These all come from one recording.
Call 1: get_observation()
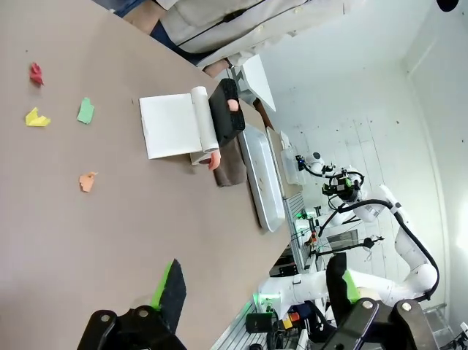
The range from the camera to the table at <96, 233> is 27 centimetres.
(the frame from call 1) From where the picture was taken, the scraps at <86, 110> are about 29 centimetres away.
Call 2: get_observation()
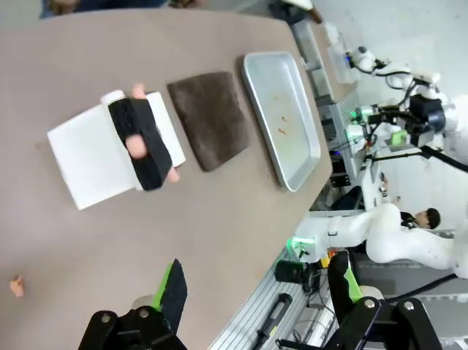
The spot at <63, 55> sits 27 centimetres from the camera.
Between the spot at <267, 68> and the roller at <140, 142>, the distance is 56 centimetres.
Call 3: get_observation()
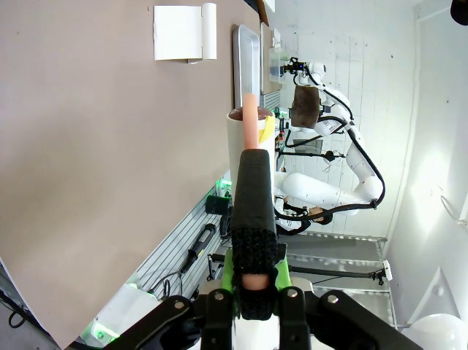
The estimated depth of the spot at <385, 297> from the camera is 298 centimetres.
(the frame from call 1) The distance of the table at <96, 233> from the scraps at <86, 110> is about 15 centimetres.
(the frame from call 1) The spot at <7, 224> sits 17 centimetres from the camera.
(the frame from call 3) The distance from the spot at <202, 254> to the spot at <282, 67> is 185 centimetres.
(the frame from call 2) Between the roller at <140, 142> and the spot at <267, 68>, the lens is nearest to the roller at <140, 142>.
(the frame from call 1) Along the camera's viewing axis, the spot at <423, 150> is 301 centimetres out.
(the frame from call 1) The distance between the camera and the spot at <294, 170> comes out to 234 centimetres.
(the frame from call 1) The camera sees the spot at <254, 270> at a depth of 67 centimetres.
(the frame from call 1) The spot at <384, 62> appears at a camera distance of 307 centimetres.
